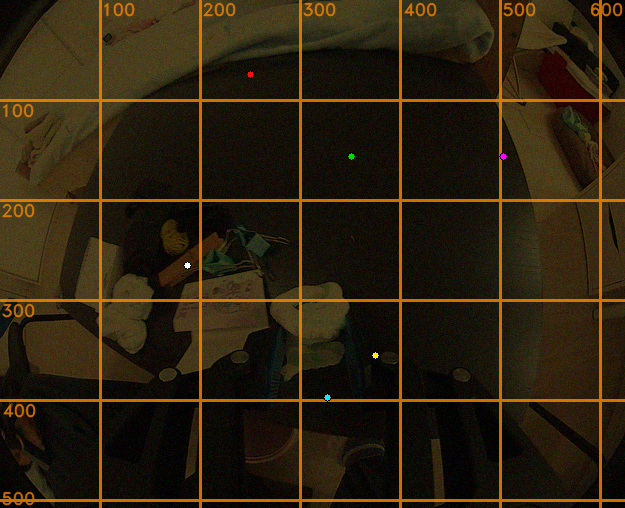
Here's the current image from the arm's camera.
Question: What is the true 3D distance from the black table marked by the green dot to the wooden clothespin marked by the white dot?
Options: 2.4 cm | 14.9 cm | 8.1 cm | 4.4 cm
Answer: 14.9 cm

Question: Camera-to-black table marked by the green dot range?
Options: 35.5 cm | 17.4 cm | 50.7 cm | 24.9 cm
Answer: 17.4 cm

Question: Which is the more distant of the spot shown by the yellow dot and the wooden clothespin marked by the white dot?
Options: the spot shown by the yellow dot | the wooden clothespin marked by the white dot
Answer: the wooden clothespin marked by the white dot

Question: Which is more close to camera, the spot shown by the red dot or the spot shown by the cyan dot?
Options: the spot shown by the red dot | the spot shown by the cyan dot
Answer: the spot shown by the cyan dot

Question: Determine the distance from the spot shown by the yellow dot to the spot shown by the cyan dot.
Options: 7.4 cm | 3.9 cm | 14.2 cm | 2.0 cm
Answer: 7.4 cm

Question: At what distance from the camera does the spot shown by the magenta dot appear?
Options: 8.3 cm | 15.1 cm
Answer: 15.1 cm

